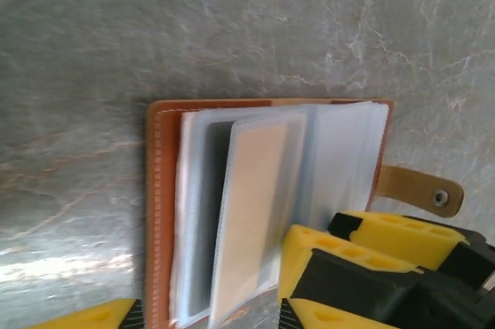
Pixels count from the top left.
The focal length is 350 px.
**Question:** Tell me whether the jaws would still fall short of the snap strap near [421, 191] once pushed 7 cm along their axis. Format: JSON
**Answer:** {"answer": true}

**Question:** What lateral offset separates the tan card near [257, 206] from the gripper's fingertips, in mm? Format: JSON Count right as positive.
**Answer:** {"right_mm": 20}

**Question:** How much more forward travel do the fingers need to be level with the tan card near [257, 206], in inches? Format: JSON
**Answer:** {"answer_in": 2.6}

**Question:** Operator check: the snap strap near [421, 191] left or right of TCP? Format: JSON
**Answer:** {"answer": "right"}

